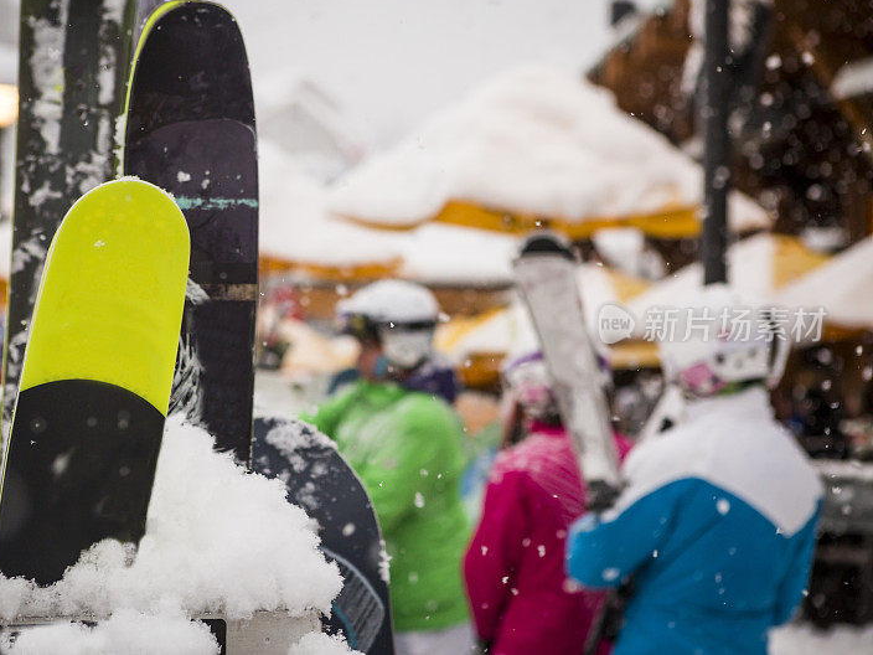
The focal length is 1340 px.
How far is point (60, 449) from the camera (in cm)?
160.8
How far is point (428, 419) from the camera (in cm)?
232.6
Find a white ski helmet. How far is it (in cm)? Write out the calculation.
Location: (723, 344)
Opposite edges: (660, 354), (786, 335)
Span in pixels = √((786 - 660)² + (354 - 335)²) = 127 px
True span ≈ 27.4 cm
Distance = focal length · true span / span in pixels = 1340 · 27.4 / 127 = 289.1 cm
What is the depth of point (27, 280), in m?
1.904
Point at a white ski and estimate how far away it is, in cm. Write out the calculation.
Location: (571, 361)
Opposite edges: (536, 235), (608, 505)
Span in pixels = √((608 - 536)² + (505 - 235)²) = 279 px
True span ≈ 52.8 cm
Distance = focal length · true span / span in pixels = 1340 · 52.8 / 279 = 253.6 cm
